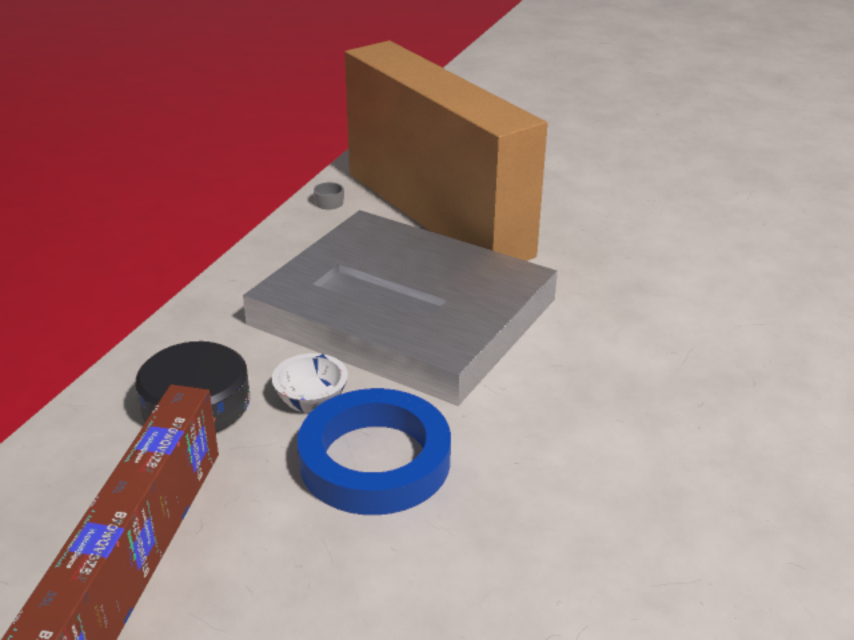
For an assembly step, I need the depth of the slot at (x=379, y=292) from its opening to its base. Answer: ~0.008 metres
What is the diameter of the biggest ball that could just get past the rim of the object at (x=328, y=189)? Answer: ~0.028 metres
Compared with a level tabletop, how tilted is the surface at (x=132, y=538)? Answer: ~90°
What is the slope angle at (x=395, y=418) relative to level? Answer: ~90°
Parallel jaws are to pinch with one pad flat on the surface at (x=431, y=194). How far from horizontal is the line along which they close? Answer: ~0°
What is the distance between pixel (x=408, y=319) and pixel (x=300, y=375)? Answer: ~0.101 metres
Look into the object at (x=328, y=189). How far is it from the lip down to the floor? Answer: ~0.012 metres
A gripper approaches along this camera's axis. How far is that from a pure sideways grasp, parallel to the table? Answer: ~35°
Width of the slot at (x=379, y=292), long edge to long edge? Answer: ~0.039 metres
